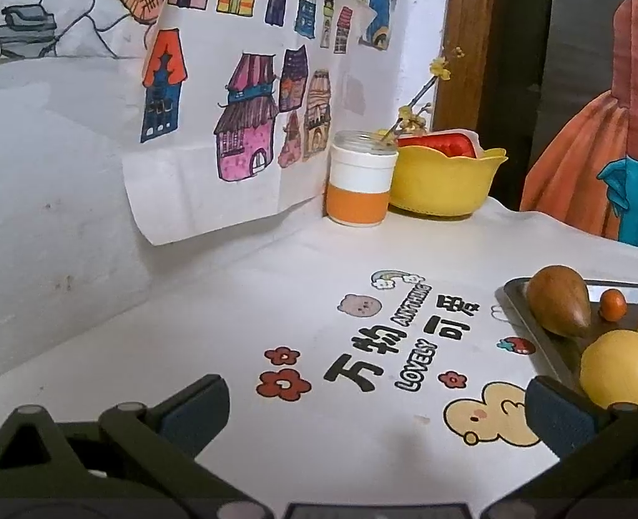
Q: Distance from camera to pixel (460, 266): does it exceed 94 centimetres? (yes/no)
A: no
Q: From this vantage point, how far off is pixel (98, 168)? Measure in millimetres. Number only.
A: 274
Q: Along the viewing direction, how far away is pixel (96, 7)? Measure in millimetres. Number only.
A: 229
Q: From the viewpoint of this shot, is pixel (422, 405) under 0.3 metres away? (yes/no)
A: yes
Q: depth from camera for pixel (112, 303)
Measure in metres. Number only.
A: 0.307
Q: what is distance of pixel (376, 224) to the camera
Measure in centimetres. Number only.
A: 57.7
